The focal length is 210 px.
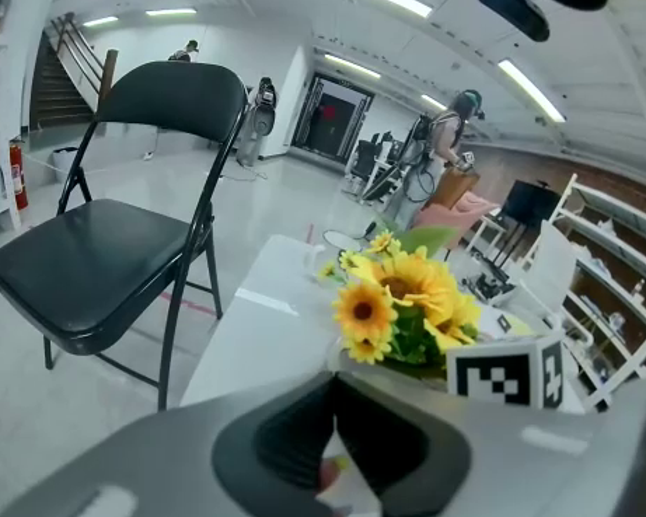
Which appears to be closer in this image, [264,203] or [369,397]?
[369,397]

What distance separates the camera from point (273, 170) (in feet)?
11.308

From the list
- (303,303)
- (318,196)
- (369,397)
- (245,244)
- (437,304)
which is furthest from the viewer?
(318,196)

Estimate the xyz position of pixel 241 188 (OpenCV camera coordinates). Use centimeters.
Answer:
(-87.9, -76.0, 215.9)

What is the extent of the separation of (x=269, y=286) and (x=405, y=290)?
0.776 ft

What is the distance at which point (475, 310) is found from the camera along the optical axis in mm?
185

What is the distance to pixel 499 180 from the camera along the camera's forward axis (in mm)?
3654

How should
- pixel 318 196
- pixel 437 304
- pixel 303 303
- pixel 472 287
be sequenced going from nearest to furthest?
1. pixel 437 304
2. pixel 303 303
3. pixel 472 287
4. pixel 318 196

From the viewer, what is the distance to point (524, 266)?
98.42 inches

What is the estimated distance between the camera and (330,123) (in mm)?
5019

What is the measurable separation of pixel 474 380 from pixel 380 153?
11.694 ft

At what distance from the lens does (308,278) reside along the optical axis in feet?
1.370

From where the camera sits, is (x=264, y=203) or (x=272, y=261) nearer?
(x=272, y=261)

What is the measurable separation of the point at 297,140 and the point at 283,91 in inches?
71.30

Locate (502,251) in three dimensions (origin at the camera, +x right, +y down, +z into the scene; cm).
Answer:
(335.5, -15.1, 324.0)

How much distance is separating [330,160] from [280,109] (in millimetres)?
1974

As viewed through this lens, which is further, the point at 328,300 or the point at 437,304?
the point at 328,300

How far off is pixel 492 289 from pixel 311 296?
2.546 meters

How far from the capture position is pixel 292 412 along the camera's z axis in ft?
0.229

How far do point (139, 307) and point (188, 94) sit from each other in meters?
0.461

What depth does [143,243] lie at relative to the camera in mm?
365

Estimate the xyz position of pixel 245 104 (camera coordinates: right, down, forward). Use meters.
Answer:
(-0.169, -0.337, 0.391)

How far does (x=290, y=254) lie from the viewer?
471 mm
